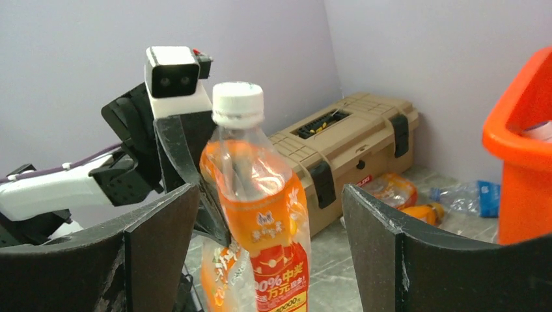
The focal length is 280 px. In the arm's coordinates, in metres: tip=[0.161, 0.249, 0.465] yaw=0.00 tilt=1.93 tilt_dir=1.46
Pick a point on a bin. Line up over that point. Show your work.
Bin: pixel (522, 110)
Where the gripper would land: (289, 243)
Gap right in the image ≈ 0.264 m
Gap up in the image ≈ 0.183 m
Image right, in the arm's axes = (cos(yaw), sin(yaw)) = (cos(0.00), sin(0.00)) = (1.000, 0.000)
Image up, in the arm's axes = (-sin(yaw), cos(yaw)) = (0.000, 1.000)
Move = gap right × image right + gap up × image up = 0.264 × (1.000, 0.000) + 0.183 × (0.000, 1.000) = (0.264, 0.183) m
New position = tip + move = (0.161, 0.249) + (0.264, 0.183) = (0.425, 0.432) m
Length of the move = √(0.264² + 0.183²) = 0.321 m
Lined up to begin with (within 0.02 m)? 0.321 ≥ 0.02, so no
